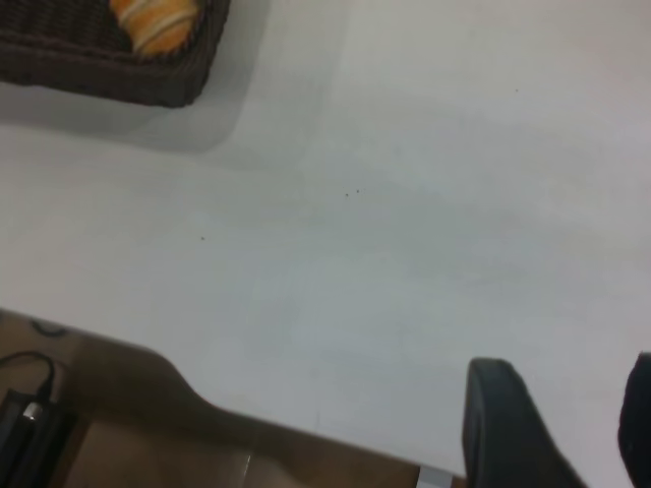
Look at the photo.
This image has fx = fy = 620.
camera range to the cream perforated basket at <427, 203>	can't see any cream perforated basket
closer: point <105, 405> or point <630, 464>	point <630, 464>
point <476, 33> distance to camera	0.51 m
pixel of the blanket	blanket not found
